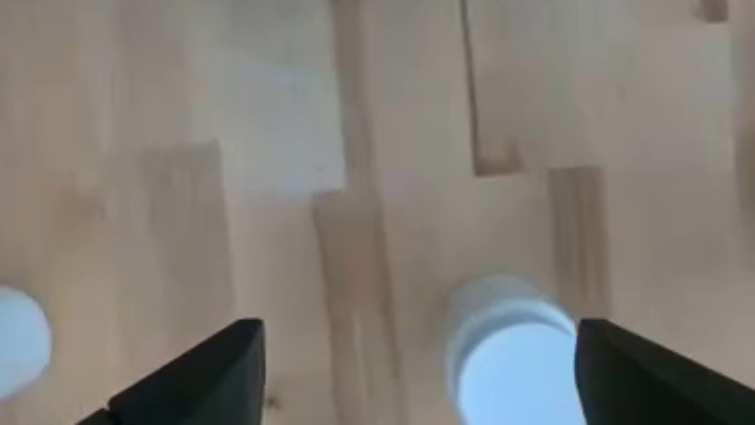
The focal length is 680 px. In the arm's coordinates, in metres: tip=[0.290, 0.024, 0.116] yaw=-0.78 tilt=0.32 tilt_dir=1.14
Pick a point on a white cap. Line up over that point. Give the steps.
White cap: pixel (511, 330)
Going straight down, the gripper lands at: (441, 274)
Offset right in the image ≈ 0.017 m
Offset up in the image ≈ -0.004 m
Image right, in the arm's axes = (cos(yaw), sin(yaw)) = (cos(-0.78), sin(-0.78)) = (0.711, -0.703)
Image up, in the arm's axes = (-sin(yaw), cos(yaw)) = (0.703, 0.711)
Move = offset right × image right + offset up × image up = 0.017 × (0.711, -0.703) + (-0.004) × (0.703, 0.711) = (0.009, -0.015) m
Target = tip + move = (0.290, 0.024) + (0.009, -0.015) = (0.299, 0.009) m
Distance to move = √(0.009² + (-0.015)²) = 0.017 m
Lined up before the move (within 0.02 m)? 0.017 < 0.02, so yes
